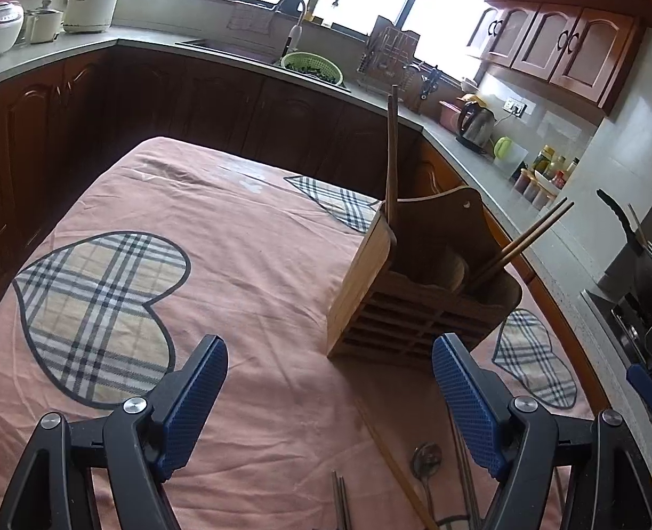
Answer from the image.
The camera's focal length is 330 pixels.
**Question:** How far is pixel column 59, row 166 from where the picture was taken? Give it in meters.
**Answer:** 1.01 meters

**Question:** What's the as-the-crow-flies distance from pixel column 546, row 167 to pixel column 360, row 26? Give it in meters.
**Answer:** 1.34 meters

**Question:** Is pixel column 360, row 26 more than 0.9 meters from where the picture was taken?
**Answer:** yep

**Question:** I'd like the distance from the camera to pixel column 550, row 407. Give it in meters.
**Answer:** 0.39 meters

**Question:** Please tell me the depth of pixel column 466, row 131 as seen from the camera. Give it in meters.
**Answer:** 1.52 meters

